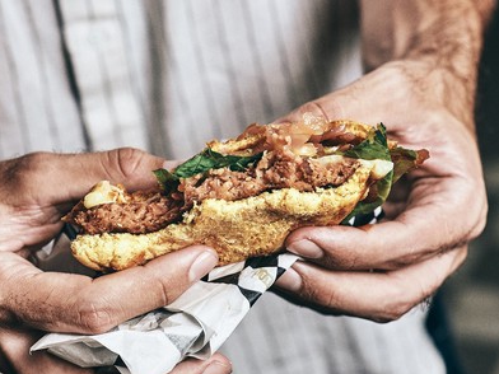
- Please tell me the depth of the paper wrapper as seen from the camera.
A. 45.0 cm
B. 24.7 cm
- A
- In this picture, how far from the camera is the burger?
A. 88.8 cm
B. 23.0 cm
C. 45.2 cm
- C
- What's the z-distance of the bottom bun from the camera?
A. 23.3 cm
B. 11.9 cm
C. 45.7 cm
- C
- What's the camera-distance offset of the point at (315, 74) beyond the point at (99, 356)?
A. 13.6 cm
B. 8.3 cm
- A
